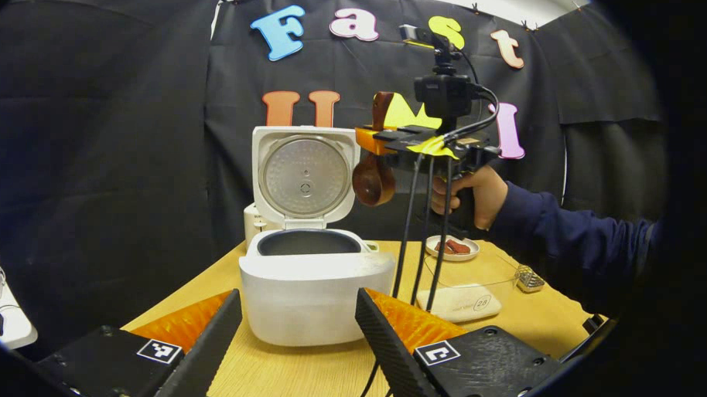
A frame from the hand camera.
sensor-to-point x=222, y=64 distance	875 millimeters
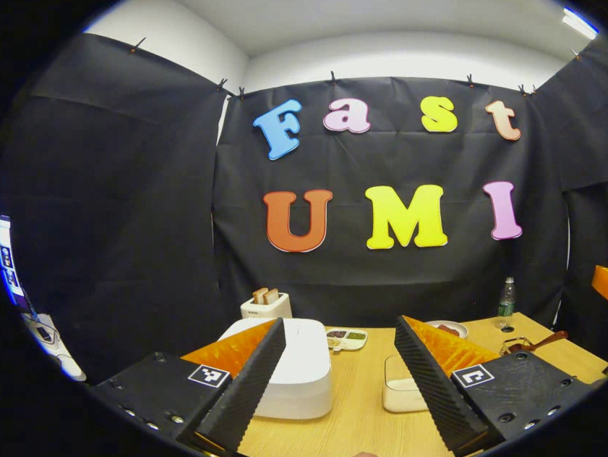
sensor-to-cooker located at x=295, y=372 distance	292 millimeters
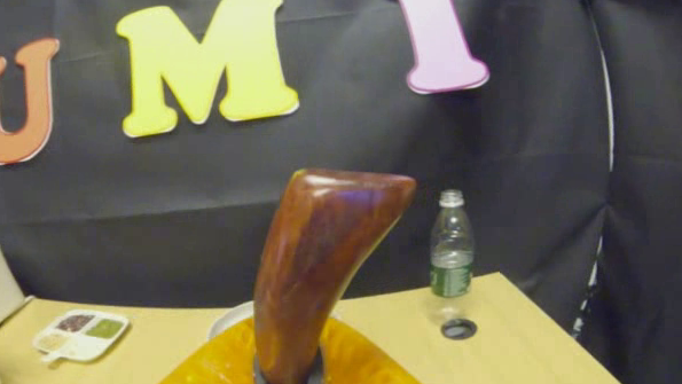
sensor-to-bottle located at x=451, y=245 distance	515 millimeters
